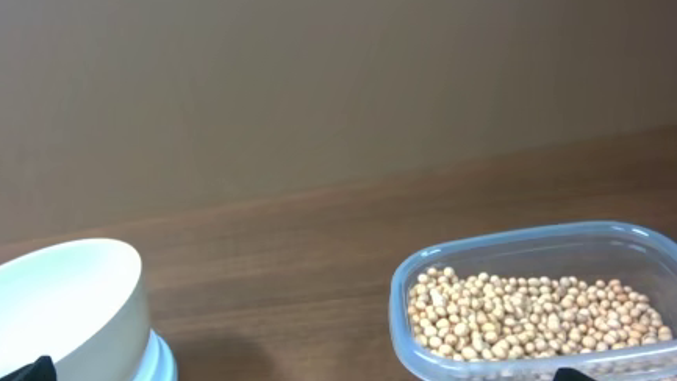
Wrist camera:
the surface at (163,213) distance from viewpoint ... 0.661 meters
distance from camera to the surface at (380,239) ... 0.499 meters
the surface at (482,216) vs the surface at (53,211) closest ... the surface at (482,216)
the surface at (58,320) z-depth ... 0.379 meters
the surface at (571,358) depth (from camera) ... 0.231 meters
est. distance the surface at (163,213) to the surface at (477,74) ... 0.426 meters
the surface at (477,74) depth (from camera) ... 0.576 meters
